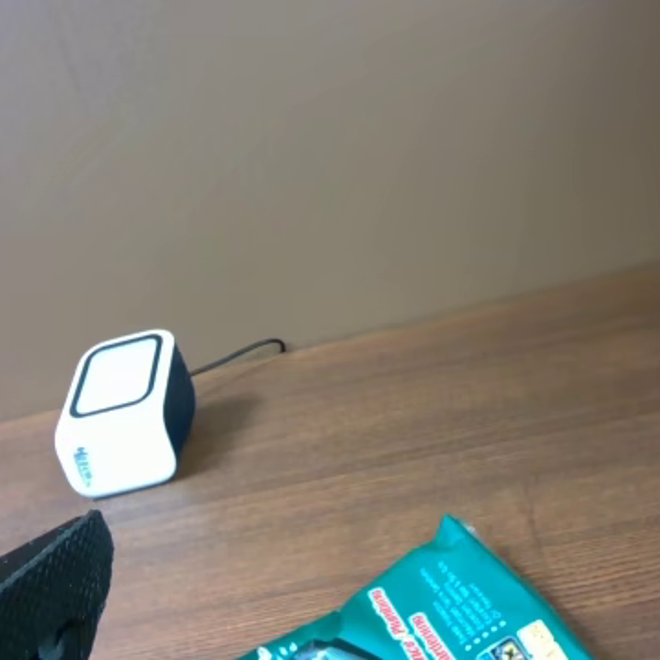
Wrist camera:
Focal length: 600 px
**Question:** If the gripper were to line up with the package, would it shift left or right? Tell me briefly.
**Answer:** Right, that's it.

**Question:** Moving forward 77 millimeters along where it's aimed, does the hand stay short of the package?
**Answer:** yes

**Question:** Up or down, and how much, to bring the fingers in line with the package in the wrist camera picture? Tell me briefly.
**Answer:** 156 millimeters down relative to the gripper axis.

